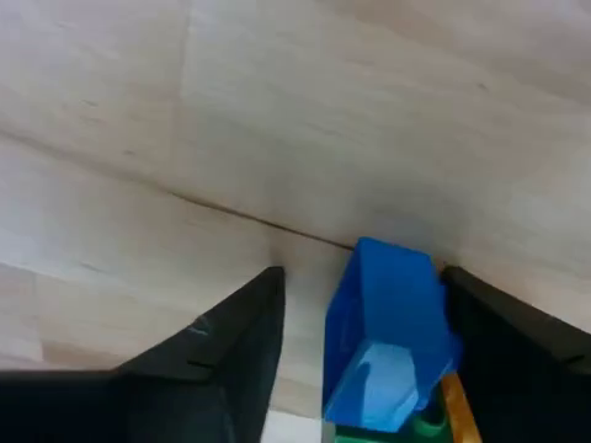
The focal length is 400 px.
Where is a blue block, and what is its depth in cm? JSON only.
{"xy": [390, 343], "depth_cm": 7.4}
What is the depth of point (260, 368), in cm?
7.9
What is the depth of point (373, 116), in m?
0.080
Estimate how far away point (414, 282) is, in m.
0.090
